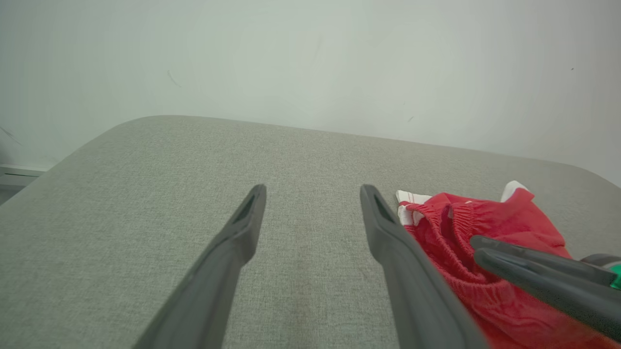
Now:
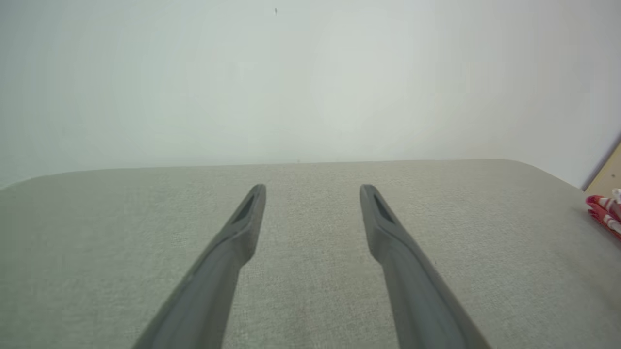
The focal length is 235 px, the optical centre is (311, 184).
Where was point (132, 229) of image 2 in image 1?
[245, 161]
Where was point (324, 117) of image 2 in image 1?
[395, 98]
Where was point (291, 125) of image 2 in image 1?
[362, 102]
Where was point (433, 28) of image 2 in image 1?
[521, 20]
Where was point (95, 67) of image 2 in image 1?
[205, 30]
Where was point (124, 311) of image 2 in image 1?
hidden
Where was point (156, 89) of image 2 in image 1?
[251, 55]
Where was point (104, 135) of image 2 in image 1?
[201, 91]
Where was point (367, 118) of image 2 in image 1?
[436, 104]
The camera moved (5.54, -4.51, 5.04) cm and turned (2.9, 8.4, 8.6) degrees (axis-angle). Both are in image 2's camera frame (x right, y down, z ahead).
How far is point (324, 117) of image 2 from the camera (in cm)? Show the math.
In image 1: (395, 98)
Lens distortion: small
With the camera's turn undone = (395, 98) rotated by (-2.9, -8.4, -8.6) degrees = (345, 106)
Parallax in x = 345 - 324 = 21 px
Pixels from centre = 345 - 311 = 34 px
Depth = (focal length * move right - pixels from centre * move ahead) / parallax = (235 * 5.54 - 34 * 5.04) / 21 = (1301.9 - 171.36) / 21 = 1130.54 / 21 = 53.8 cm
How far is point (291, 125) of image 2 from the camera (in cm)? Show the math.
In image 1: (362, 102)
Lens distortion: small
With the camera's turn undone = (362, 102) rotated by (-2.9, -8.4, -8.6) degrees = (315, 112)
Parallax in x = 315 - 291 = 24 px
Pixels from centre = 315 - 311 = 4 px
Depth = (focal length * move right - pixels from centre * move ahead) / parallax = (235 * 5.54 - 4 * 5.04) / 24 = (1301.9 - 20.16) / 24 = 1281.74 / 24 = 53.4 cm
